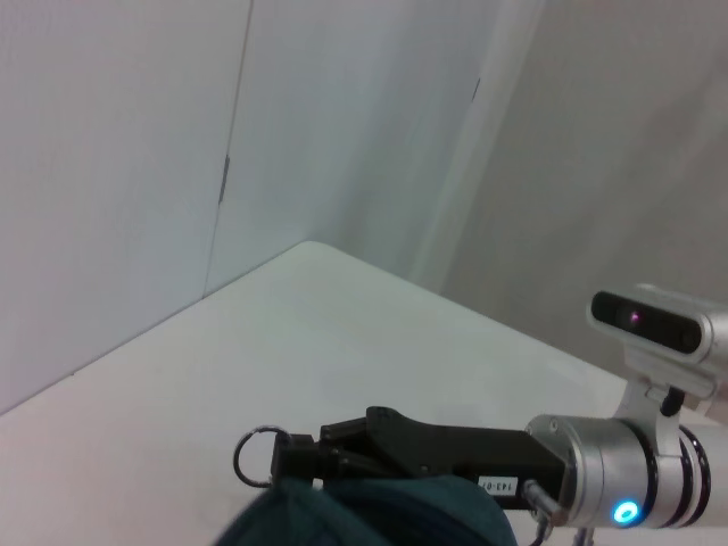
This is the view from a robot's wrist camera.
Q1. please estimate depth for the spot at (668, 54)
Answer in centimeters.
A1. ~126.3 centimeters

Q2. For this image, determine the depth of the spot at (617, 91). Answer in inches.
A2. ~51.5 inches

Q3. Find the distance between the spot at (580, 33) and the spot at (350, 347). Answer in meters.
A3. ~0.913 meters

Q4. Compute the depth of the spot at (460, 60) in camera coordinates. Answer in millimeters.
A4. ~1007 millimeters

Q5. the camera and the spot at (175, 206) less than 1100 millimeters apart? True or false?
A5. true

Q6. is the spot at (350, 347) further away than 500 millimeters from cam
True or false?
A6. true

